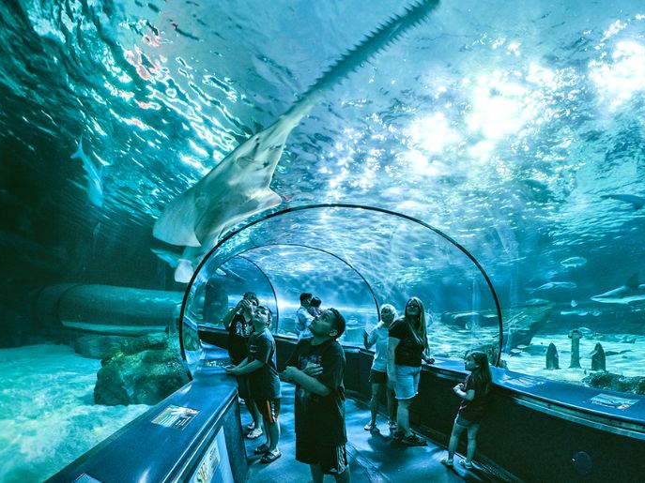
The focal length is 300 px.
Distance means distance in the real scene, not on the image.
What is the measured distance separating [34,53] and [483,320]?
28941 millimetres

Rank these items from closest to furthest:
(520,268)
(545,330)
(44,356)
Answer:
(44,356) < (520,268) < (545,330)

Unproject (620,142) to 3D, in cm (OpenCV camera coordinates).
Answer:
(771, -258, 766)

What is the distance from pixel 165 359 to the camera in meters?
7.95

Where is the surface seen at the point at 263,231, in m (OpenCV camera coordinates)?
(-1.81, -0.32, 9.10)

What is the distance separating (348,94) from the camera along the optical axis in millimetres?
4100

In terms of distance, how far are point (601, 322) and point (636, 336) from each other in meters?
5.47

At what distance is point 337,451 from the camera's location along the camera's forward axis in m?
2.72

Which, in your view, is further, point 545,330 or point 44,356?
point 545,330

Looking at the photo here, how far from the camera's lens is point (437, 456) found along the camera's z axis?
4526 mm

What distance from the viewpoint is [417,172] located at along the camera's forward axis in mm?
6371

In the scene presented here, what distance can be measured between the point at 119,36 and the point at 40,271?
10608 mm

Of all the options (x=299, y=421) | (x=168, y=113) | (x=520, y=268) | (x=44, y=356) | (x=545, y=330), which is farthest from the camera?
(x=545, y=330)

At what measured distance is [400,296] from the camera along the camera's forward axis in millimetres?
21851

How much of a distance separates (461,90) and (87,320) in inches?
489

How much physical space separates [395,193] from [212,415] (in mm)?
6016

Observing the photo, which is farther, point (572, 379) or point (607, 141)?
point (572, 379)

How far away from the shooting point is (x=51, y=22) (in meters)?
3.25

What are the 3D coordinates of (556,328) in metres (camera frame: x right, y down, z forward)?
(28.57, 10.65, 36.14)

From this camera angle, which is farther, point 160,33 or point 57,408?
point 57,408

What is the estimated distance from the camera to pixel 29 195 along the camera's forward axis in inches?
290

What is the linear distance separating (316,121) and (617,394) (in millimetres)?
5291

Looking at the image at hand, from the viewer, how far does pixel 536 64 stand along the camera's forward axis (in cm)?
399
